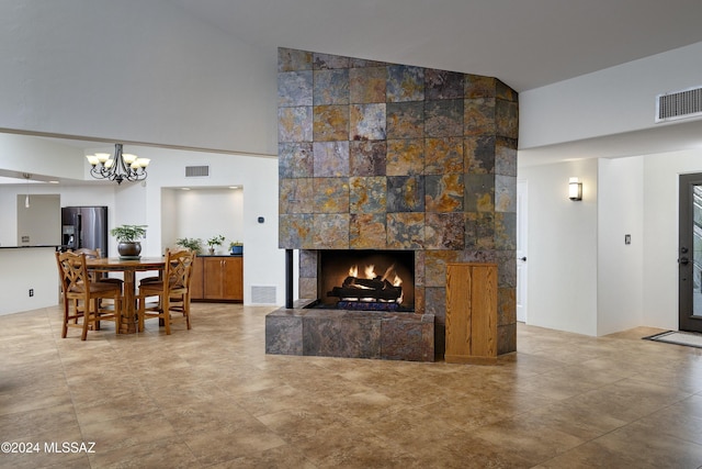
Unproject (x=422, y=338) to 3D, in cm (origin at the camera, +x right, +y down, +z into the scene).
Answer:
(69, 100, 443)

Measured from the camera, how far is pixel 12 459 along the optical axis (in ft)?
8.29

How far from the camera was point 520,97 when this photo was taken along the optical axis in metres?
4.92

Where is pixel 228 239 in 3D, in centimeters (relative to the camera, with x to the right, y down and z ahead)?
(-225, 10, 852)

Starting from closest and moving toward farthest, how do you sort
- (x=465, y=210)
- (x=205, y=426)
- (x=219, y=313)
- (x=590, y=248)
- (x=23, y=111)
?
(x=205, y=426), (x=23, y=111), (x=465, y=210), (x=590, y=248), (x=219, y=313)

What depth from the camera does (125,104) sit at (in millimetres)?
4297

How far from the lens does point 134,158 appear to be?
627 centimetres

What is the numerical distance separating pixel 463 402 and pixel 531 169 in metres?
3.95

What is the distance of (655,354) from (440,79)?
3.58 metres

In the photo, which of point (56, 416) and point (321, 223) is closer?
point (56, 416)

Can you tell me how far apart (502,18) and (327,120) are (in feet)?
6.58

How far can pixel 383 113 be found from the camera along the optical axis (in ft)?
15.6

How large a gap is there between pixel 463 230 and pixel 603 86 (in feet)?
5.91

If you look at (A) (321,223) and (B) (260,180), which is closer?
(A) (321,223)

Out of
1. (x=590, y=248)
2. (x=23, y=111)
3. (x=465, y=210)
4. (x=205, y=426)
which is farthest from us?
(x=590, y=248)

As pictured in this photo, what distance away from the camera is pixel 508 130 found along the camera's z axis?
480cm

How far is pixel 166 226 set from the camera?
27.6ft

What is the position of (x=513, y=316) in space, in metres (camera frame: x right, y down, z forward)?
(1.72, 0.87, 4.88)

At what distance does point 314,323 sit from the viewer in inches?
183

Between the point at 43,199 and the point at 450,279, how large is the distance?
10.8 metres

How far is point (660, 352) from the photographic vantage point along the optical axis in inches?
191

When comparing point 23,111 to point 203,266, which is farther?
point 203,266

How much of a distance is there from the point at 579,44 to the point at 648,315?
4.12 metres
